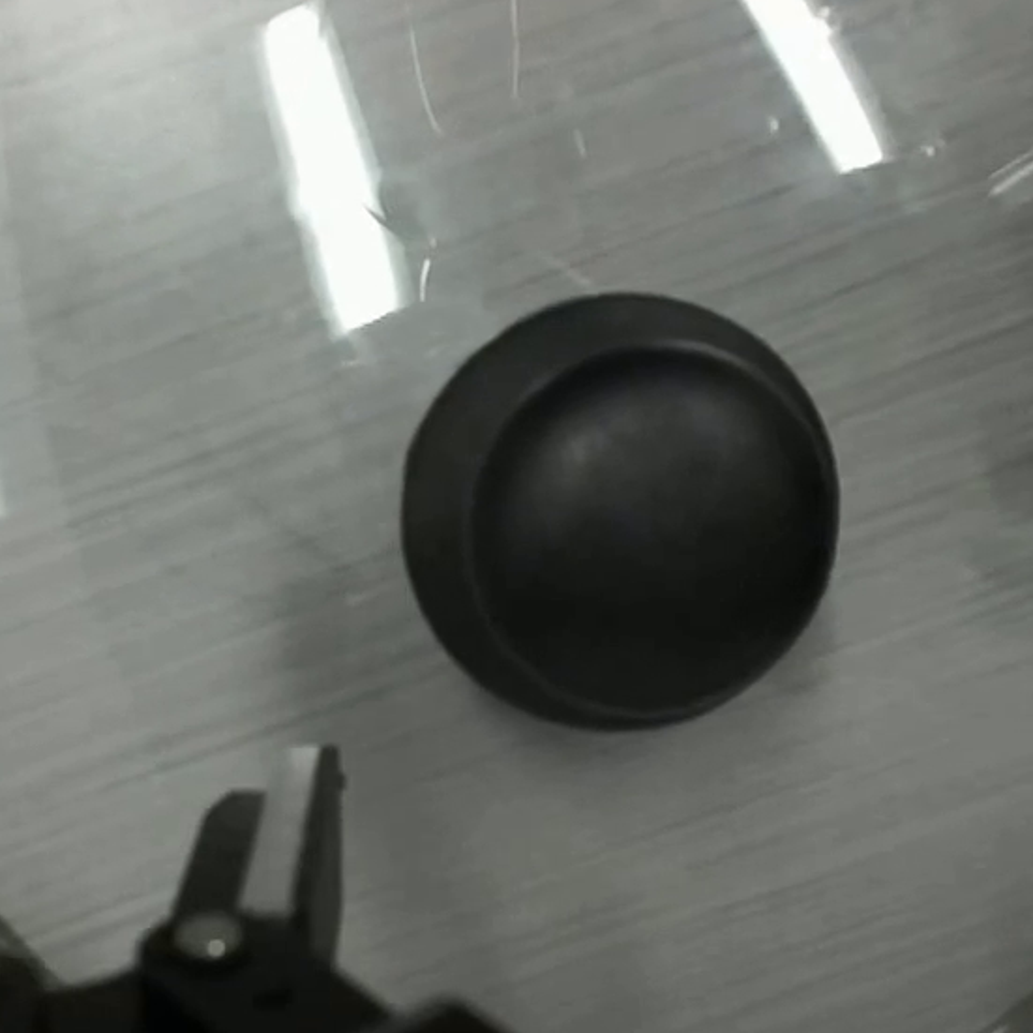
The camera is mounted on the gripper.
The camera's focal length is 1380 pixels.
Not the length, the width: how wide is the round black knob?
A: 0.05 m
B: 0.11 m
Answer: A
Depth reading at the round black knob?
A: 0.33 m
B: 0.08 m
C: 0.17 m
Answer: C
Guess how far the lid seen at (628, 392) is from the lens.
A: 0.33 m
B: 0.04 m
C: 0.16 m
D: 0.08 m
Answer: C
